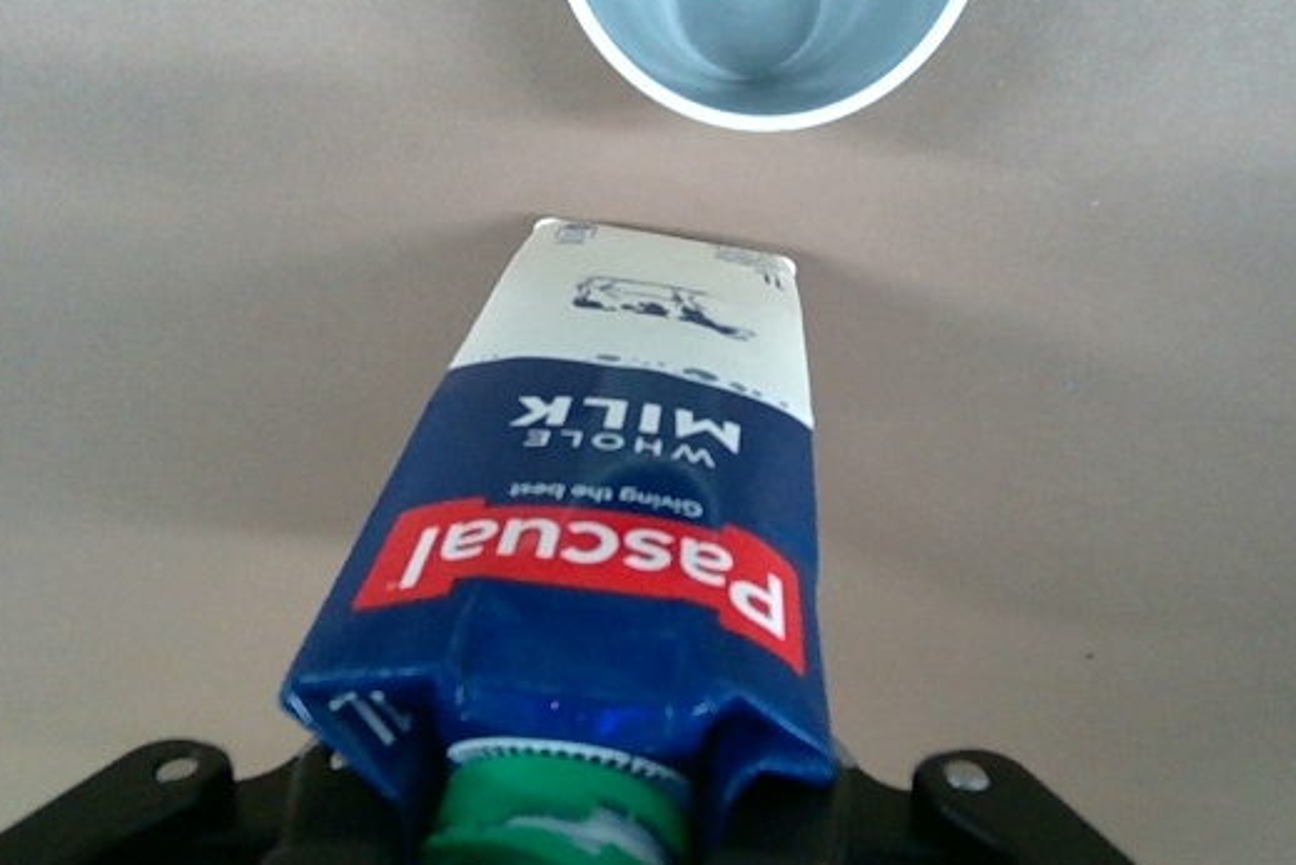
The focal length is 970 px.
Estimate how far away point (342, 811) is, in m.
0.101
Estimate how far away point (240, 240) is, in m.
0.300
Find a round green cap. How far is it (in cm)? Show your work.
Position in the image: (549, 831)
Opposite edges: (427, 838), (689, 838)
Size in pixels = 689 − 427 = 262 px
Real size ≈ 2.6 cm
Distance from the camera = focal length × real size / size in pixels = 970 × 2.6 / 262 = 9.6 cm
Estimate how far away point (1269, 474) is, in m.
0.298
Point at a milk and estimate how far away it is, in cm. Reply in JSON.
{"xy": [604, 542], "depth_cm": 11.9}
